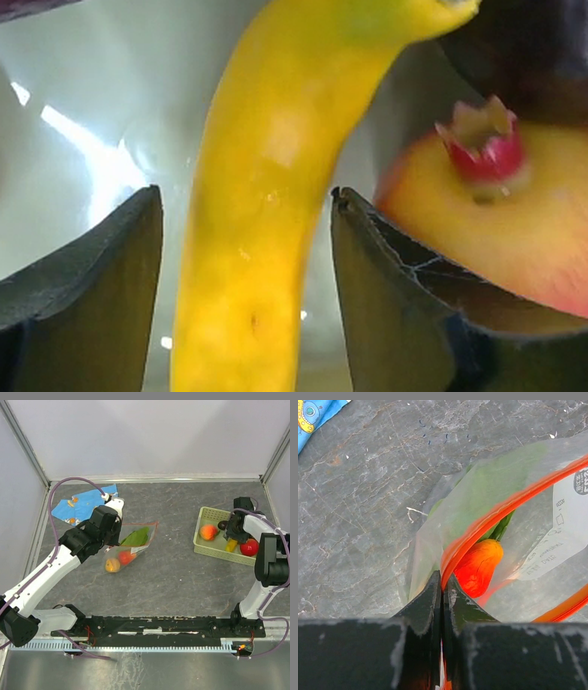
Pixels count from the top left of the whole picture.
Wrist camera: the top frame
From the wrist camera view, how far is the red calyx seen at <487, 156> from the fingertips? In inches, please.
2.3 in
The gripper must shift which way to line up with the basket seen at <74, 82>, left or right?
Left
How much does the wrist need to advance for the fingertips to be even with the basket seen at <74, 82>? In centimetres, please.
3.2 cm
